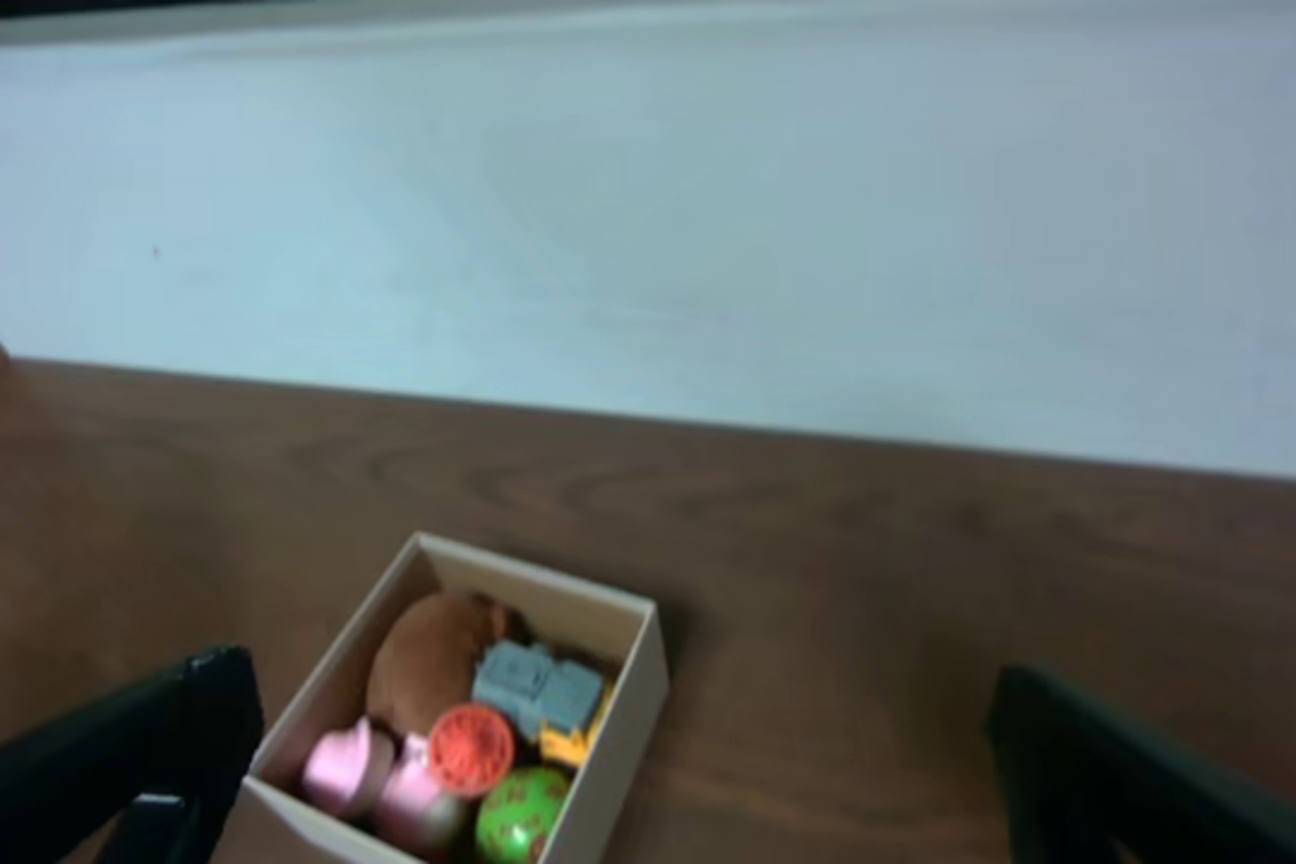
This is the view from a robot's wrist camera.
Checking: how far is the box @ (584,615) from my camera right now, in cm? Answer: Its depth is about 53.2 cm.
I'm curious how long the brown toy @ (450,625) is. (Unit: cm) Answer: I'd put the brown toy @ (450,625) at 10.1 cm.
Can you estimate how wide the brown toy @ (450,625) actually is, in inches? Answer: Somewhere near 2.5 in.
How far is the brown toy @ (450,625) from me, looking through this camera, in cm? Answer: Estimated at 51.8 cm.
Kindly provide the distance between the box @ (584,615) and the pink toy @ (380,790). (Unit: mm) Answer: I get 166 mm.
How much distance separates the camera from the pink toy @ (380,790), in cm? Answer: Estimated at 47.9 cm.
